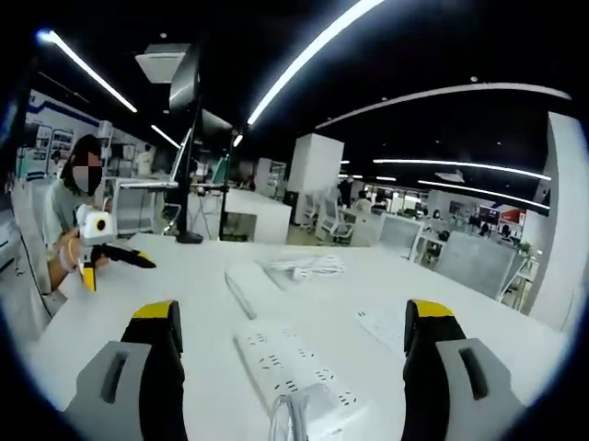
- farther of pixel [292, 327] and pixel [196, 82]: pixel [196, 82]
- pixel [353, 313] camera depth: 373 millimetres
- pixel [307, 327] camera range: 316 millimetres
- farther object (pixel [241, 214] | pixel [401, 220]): pixel [241, 214]
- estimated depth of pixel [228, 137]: 1707 millimetres
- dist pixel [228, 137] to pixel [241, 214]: 945 millimetres
